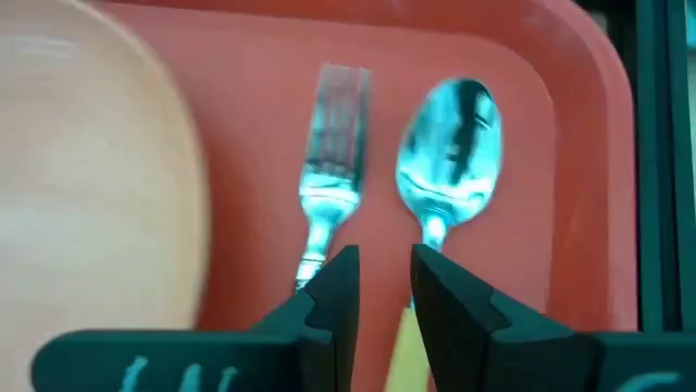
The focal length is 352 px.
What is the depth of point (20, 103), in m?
0.156
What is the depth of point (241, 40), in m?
0.167
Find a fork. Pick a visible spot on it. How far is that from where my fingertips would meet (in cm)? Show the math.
Where the fingertips would meet: at (383, 257), depth ≈ 10.9 cm
Fork: at (332, 163), depth ≈ 14.8 cm
Forward = object depth - fingertip depth = 14.8 - 10.9 = 3.9 cm
Right of the fingertips ≈ -1.8 cm
Down from the fingertips ≈ -3.3 cm
Total distance = √(forward² + right² + down²) = √(3.9² + (-1.8)² + (-3.3)²) = 5.4 cm
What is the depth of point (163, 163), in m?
0.147
